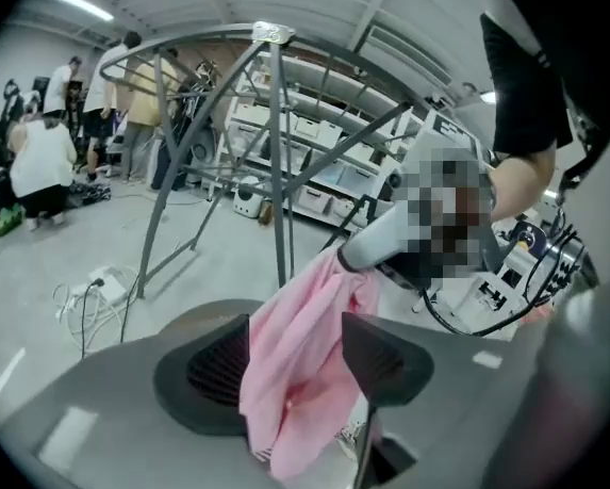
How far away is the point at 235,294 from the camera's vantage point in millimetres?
723

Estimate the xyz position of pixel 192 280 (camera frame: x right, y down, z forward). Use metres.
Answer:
(-0.543, 0.182, 0.672)

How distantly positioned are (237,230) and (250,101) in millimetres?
2027

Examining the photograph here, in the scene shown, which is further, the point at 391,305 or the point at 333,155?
the point at 391,305

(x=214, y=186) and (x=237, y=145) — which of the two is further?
(x=214, y=186)

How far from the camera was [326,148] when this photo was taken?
1706mm

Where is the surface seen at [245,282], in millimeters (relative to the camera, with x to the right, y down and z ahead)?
(-316, 207, 815)

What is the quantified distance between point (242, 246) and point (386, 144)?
212.3cm

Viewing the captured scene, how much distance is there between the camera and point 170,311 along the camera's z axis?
495 millimetres

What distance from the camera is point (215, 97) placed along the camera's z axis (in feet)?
0.748

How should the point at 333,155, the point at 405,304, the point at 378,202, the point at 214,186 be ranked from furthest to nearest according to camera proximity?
the point at 214,186 > the point at 405,304 > the point at 378,202 > the point at 333,155

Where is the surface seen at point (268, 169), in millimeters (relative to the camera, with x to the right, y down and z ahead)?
(-425, -883, 1756)

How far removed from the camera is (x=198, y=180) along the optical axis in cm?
193.9

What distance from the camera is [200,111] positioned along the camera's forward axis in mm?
235

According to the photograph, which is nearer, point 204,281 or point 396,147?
point 204,281

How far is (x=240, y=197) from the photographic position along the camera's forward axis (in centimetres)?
150.0

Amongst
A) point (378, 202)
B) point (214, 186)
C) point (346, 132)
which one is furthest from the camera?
point (346, 132)

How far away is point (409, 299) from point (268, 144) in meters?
2.199

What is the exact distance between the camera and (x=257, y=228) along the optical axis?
145.0 cm

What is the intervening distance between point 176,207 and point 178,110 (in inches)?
40.05

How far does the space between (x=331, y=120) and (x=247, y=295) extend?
7.430ft

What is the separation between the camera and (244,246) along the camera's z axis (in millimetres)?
1113

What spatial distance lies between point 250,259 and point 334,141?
62.08 inches
